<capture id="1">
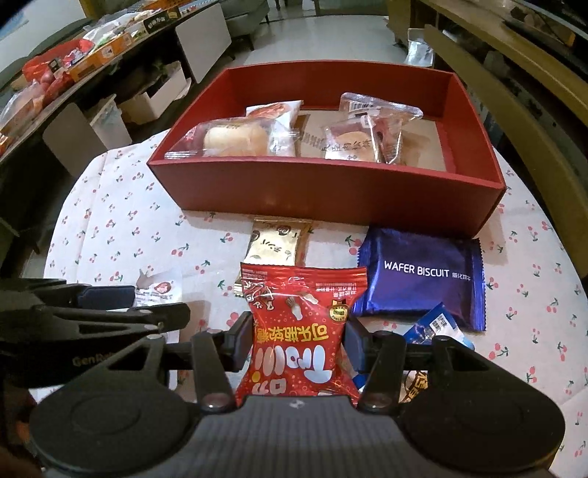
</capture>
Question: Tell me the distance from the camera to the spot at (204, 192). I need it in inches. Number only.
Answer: 9.0

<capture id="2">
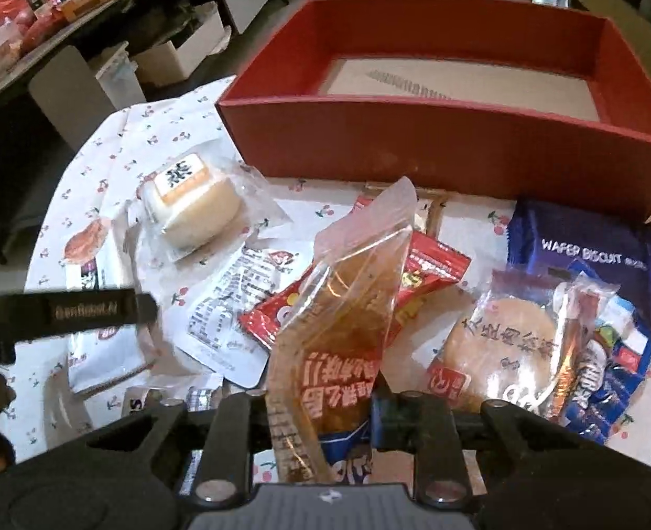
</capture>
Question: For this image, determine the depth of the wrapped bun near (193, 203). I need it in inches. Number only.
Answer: 8.7

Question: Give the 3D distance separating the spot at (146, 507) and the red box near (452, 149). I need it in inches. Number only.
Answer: 8.5

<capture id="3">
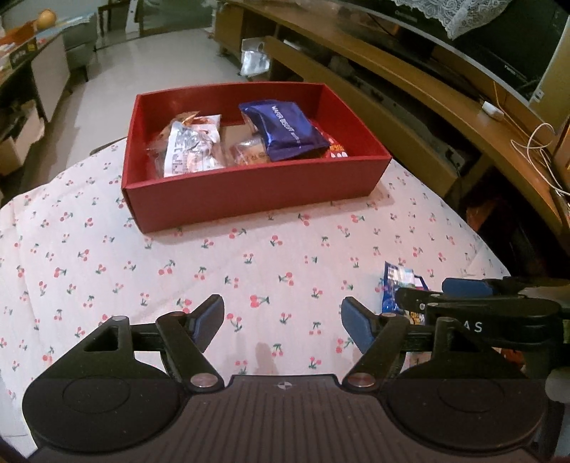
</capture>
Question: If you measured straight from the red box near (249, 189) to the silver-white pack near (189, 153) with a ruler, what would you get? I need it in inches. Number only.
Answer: 2.7

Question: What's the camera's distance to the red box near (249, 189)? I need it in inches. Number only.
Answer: 9.9

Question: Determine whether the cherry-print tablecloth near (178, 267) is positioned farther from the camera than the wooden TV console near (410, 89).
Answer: No.

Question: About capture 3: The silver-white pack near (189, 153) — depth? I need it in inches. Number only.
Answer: 9.2

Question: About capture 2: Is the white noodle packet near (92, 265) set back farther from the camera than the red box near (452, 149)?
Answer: Yes.

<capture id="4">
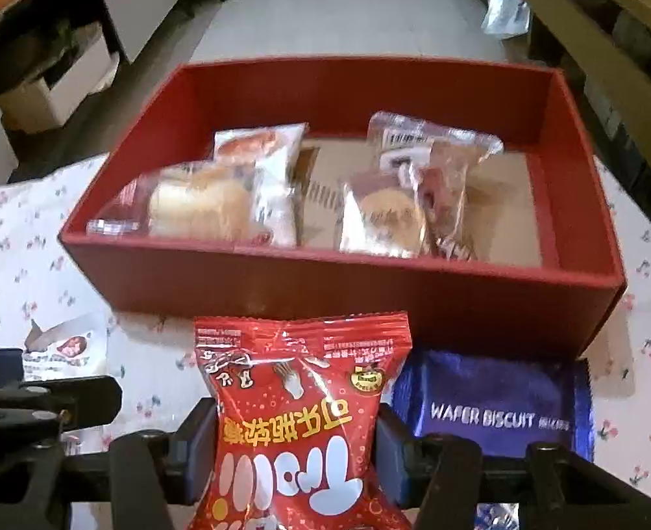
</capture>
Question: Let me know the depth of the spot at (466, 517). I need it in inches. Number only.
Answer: 2.5

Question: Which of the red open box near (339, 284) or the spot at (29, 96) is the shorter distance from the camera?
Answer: red open box near (339, 284)

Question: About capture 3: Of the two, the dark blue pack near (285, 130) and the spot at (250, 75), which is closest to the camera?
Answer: dark blue pack near (285, 130)

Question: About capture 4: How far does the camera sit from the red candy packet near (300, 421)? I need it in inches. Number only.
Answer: 5.1

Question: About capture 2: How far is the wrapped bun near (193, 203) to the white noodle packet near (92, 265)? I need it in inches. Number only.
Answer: 3.8

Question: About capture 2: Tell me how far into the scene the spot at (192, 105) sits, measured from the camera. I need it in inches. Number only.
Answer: 14.4

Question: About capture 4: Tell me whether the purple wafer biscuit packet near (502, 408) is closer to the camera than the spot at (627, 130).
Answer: Yes.

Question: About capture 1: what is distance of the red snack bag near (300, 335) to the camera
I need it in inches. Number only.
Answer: 5.2

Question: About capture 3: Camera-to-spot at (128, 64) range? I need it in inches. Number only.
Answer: 45.6

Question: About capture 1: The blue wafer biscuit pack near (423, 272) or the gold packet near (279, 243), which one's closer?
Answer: blue wafer biscuit pack

